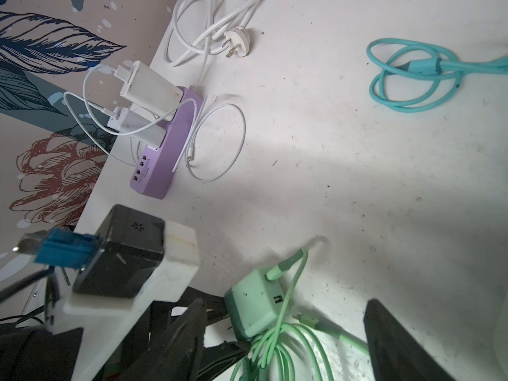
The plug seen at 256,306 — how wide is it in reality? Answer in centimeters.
The plug seen at 256,306: about 5.0 centimeters.

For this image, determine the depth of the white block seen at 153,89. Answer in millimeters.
Maybe 276 millimeters.

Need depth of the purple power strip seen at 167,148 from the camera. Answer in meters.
Somewhere near 0.305 meters.

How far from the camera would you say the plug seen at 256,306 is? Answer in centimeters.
17.2 centimeters or so.

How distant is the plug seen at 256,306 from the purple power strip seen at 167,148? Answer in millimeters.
That's roughly 244 millimeters.

